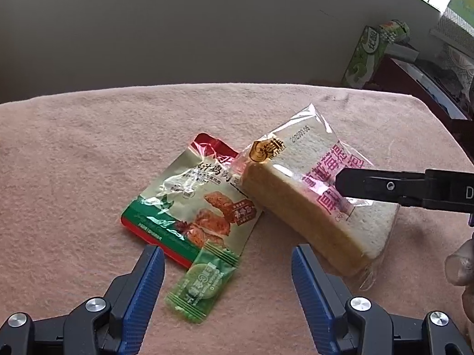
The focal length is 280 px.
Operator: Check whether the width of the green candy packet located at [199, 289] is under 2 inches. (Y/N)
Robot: Y
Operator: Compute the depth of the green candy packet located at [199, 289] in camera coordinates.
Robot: About 15 centimetres from the camera.
